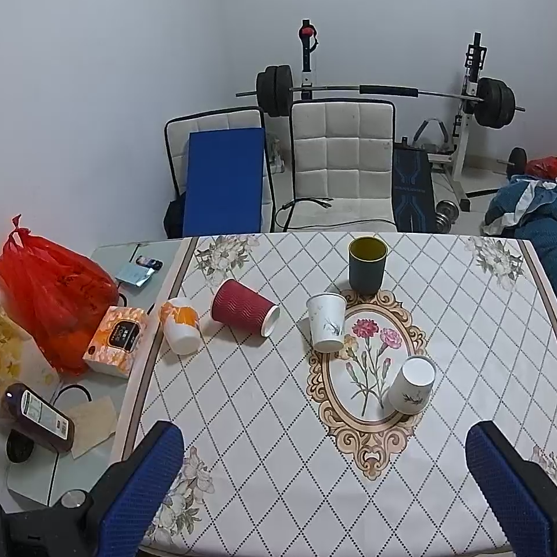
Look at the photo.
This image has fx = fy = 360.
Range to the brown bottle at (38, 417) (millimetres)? about 430 millimetres
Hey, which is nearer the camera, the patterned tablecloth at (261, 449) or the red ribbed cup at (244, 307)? the patterned tablecloth
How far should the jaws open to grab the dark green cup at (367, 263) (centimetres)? about 6.7 centimetres
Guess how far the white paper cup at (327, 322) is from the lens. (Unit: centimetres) about 60.3 centimetres
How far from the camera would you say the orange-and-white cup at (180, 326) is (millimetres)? about 601 millimetres
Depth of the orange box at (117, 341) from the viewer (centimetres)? about 59.3 centimetres
